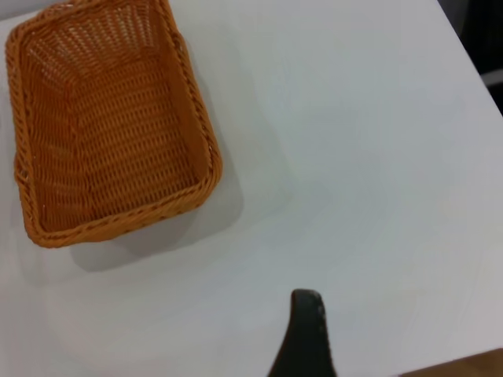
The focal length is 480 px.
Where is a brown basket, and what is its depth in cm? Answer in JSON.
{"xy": [110, 133], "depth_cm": 59.4}
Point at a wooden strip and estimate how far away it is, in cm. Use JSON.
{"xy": [463, 365], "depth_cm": 43.6}
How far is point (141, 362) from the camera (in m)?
0.479
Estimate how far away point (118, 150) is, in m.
0.582
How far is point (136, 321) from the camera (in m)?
0.495
